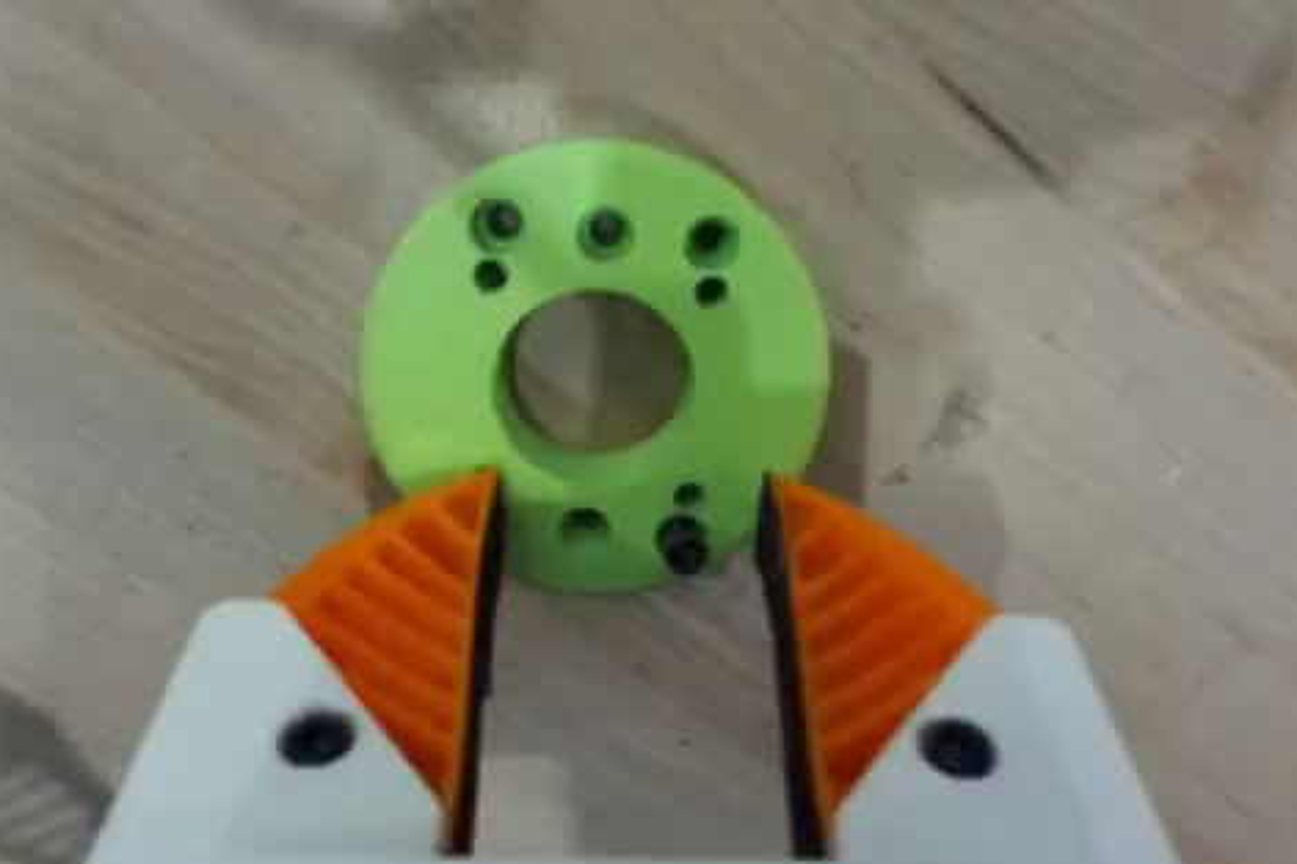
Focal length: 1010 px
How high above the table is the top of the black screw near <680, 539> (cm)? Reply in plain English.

It reaches 3.1 cm.

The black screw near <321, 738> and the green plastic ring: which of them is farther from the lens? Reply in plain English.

the green plastic ring

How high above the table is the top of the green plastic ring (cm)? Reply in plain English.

Its top is 3.1 cm up.

